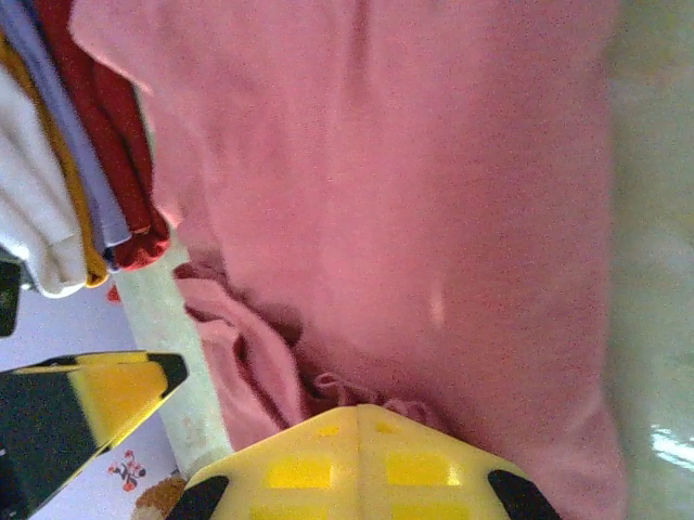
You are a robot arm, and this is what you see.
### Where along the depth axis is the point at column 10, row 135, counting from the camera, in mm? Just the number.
237

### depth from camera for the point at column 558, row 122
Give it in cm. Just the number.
8.2

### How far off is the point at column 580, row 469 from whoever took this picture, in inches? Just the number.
4.0

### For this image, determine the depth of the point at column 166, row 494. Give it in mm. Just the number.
563

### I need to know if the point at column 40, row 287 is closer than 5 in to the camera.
no

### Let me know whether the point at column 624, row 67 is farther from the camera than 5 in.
no

